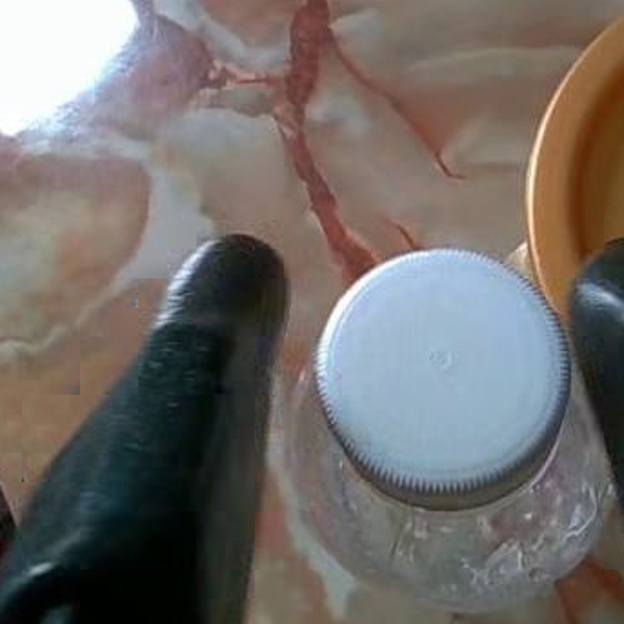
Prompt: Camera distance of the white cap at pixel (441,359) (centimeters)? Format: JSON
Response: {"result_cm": 9.2}

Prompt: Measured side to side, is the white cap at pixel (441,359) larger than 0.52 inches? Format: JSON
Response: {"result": true}

